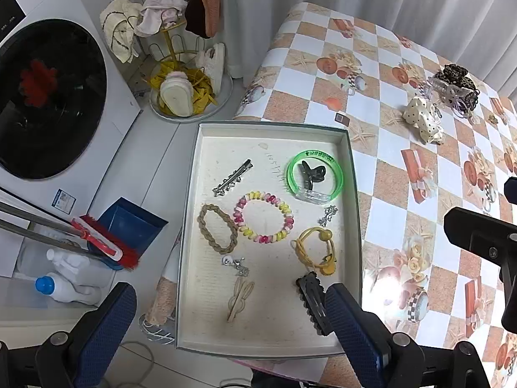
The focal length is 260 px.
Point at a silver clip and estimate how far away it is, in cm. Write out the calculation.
Pixel: (235, 177)
Edges: (214, 195), (251, 163)
Apparent size = sqrt((251 - 214)^2 + (195 - 163)^2) = 49 px
Physical size: about 6.5 cm
Distance = focal length * physical size / apparent size = 260 * 6.5 / 49 = 34.5 cm
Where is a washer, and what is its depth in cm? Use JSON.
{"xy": [24, 94], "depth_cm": 46.3}
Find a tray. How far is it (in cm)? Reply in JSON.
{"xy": [274, 327], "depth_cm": 28.8}
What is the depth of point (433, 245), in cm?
30.0
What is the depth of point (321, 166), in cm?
32.0
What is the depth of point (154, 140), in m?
1.054
